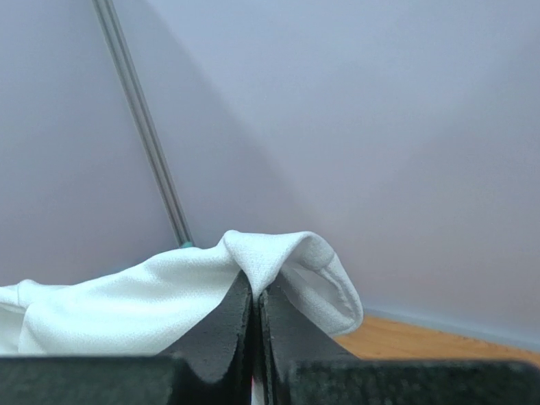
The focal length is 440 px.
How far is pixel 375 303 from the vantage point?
3.210 ft

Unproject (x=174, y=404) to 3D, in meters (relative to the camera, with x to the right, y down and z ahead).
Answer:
(-0.007, 0.015, 0.032)

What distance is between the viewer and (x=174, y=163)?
3.674 feet

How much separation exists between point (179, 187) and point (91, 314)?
38.62 inches

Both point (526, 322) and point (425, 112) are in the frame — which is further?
point (526, 322)

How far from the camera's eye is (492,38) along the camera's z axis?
62.1 cm

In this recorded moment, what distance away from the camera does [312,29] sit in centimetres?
75.3

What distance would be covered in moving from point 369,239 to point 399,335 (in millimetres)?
202

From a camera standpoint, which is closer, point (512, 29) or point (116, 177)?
point (512, 29)

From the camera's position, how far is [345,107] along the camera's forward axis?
31.16 inches

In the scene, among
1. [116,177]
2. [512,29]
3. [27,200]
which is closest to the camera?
[512,29]

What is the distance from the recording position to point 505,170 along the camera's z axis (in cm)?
69.8

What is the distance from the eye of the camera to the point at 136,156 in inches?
43.03

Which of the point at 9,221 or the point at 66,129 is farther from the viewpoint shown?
the point at 66,129

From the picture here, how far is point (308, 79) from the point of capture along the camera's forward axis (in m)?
0.80

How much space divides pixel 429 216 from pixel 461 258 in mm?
101

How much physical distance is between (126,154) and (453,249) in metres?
0.76

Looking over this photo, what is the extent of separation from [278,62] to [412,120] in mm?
264

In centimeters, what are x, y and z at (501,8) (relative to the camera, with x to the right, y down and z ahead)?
(30.7, -25.8, 59.8)

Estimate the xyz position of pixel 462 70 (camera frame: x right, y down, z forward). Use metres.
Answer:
(0.283, -0.194, 0.661)

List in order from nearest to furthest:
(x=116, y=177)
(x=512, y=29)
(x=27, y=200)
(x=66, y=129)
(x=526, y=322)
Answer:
(x=512, y=29) < (x=526, y=322) < (x=27, y=200) < (x=66, y=129) < (x=116, y=177)

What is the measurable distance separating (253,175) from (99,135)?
36.3cm

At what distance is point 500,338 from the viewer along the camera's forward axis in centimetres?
82.8
